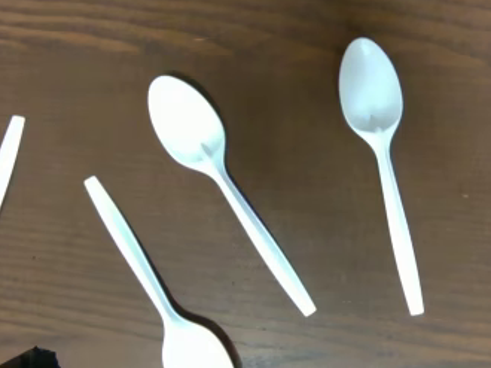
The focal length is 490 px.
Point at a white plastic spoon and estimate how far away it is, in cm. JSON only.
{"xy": [371, 91], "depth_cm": 29.4}
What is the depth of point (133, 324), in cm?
29.5
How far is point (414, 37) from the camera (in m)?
0.309
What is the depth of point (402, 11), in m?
0.311
